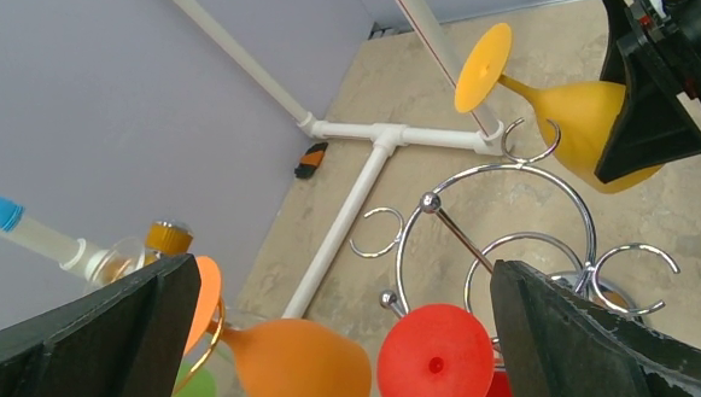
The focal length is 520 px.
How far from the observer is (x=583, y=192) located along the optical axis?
23.83 inches

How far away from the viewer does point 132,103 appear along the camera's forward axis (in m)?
0.709

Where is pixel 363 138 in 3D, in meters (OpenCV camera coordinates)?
(0.023, -0.100, 0.853)

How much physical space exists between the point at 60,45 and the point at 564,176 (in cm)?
64.0

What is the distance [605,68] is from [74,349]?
0.443 m

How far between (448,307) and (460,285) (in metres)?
0.319

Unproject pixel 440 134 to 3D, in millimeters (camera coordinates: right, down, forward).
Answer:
(131, -93, 744)

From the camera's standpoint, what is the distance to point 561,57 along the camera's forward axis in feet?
2.403

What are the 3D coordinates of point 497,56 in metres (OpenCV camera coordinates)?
(0.109, -0.105, 0.376)

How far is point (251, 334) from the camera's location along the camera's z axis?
0.379m

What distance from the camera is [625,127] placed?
1.172 ft

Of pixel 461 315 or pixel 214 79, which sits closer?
pixel 461 315

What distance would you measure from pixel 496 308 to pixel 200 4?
0.748 m

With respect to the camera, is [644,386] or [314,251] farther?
[314,251]

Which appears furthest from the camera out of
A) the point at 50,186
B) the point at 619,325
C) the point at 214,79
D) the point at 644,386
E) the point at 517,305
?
the point at 214,79

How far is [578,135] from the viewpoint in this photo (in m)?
0.393

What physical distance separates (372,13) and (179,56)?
0.463 meters

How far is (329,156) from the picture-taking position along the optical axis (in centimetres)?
90.6

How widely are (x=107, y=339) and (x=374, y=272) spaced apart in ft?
2.044

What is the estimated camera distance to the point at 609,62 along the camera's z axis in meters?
0.417

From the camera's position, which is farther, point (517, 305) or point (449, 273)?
point (449, 273)

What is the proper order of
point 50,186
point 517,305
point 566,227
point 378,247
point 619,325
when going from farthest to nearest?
point 378,247, point 50,186, point 566,227, point 517,305, point 619,325

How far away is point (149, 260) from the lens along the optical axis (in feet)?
1.507
